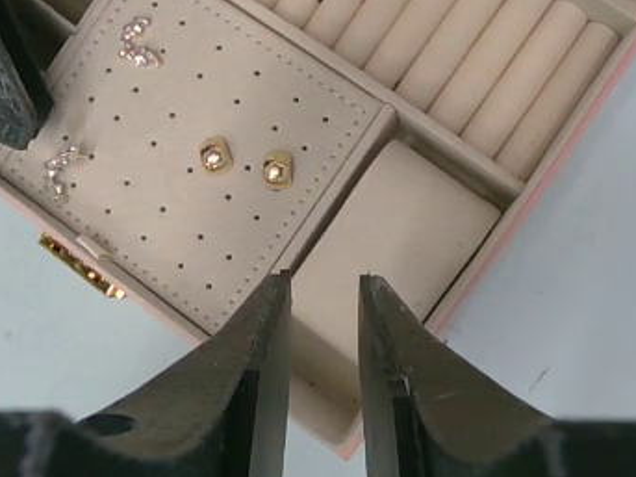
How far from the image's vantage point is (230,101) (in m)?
0.245

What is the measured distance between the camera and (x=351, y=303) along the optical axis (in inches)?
9.31

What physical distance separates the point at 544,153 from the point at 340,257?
7.4 centimetres

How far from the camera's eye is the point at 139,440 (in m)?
0.070

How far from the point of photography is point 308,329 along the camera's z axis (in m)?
0.243

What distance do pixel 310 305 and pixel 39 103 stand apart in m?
0.116

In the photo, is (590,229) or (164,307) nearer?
(164,307)

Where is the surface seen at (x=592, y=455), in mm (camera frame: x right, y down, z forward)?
(13, 10, 33)

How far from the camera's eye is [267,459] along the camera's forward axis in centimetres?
10.1

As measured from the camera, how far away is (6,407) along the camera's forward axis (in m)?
0.336

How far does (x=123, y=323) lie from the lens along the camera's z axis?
1.072 ft

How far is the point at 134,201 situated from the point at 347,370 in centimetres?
9.2

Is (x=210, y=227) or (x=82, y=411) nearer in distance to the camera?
(x=210, y=227)

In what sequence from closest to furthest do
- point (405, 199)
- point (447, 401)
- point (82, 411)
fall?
point (447, 401), point (405, 199), point (82, 411)

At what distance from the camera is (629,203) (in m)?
0.292

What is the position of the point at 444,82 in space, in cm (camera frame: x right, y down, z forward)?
(4.2, -5.2, 24.0)

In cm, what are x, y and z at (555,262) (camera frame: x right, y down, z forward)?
(9.7, 1.0, 29.7)

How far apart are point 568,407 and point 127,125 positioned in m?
0.204

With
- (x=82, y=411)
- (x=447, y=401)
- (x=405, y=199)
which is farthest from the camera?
(x=82, y=411)

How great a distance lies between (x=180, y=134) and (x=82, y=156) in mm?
36

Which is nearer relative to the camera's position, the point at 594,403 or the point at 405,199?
the point at 405,199

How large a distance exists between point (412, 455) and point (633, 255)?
256 mm

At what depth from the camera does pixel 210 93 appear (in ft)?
0.807
